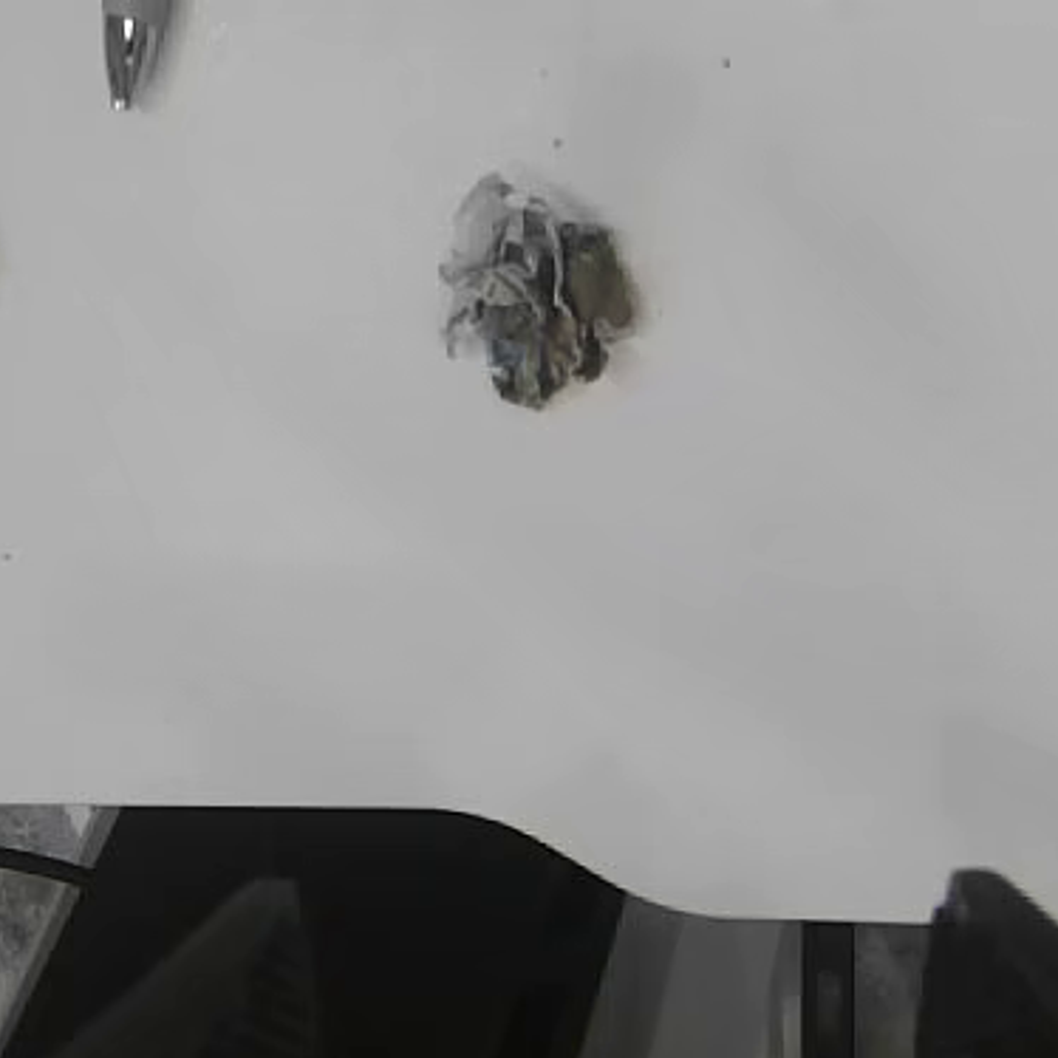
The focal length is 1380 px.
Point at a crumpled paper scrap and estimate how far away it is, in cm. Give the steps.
Location: (533, 289)
Edges: (483, 360), (581, 212)
Size in the image = √((581 − 483)² + (360 − 212)²) = 178 px
Physical size ≈ 3.4 cm
Distance = focal length × physical size / size in the image = 1380 × 3.4 / 178 = 26.4 cm
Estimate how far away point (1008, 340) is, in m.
0.26
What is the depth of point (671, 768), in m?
0.29
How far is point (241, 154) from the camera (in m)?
0.27
